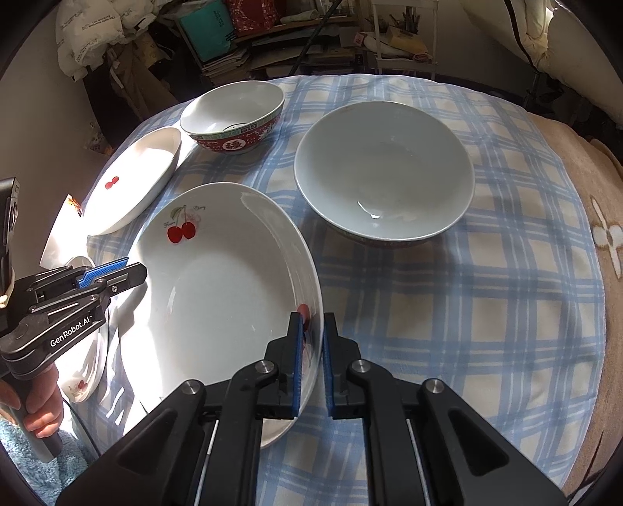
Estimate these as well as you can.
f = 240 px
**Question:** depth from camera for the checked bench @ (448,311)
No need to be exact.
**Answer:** 5 in

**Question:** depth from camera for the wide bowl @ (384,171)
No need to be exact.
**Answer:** 6 in

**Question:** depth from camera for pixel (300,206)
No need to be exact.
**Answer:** 7 in

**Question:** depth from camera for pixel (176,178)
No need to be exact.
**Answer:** 9 in

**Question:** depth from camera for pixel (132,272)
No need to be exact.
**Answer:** 6 in

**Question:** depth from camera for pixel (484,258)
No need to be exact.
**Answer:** 5 in

